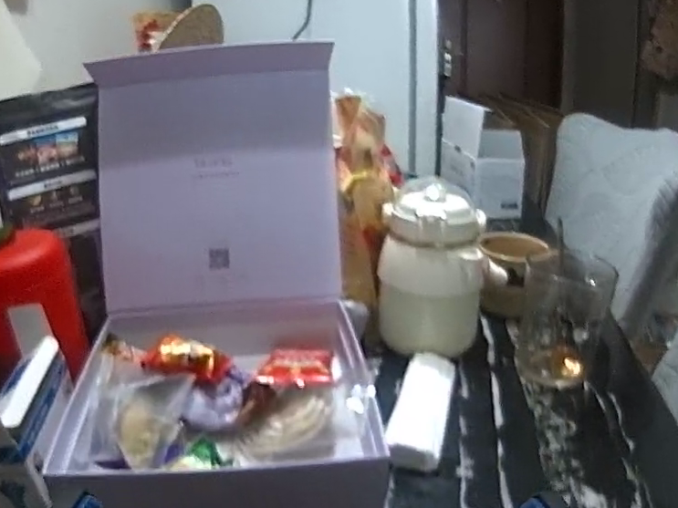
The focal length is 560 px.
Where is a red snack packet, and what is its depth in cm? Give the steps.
Pixel: (290, 365)
Edge pixels: (259, 370), (331, 365)
Size in pixels = sqrt((331 - 259)**2 + (370 - 365)**2) = 72 px
Physical size ~ 5.8 cm
Distance from the camera = focal length * physical size / size in pixels = 560 * 5.8 / 72 = 45.1 cm
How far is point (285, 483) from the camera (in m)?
0.336
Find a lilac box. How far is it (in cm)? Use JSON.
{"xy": [220, 204], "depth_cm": 50.4}
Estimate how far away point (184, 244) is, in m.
0.506
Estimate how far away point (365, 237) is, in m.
0.517
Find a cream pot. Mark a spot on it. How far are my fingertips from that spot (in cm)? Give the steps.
Where the fingertips would meet: at (317, 489), depth ~ 12.9 cm
Cream pot: at (432, 262), depth ~ 47.4 cm
Forward = object depth - fingertip depth = 47.4 - 12.9 = 34.5 cm
Right of the fingertips ~ 10.2 cm
Down from the fingertips ~ -9.9 cm
Distance = sqrt(forward**2 + right**2 + down**2) = sqrt(34.5**2 + 10.2**2 + (-9.9)**2) = 37.3 cm
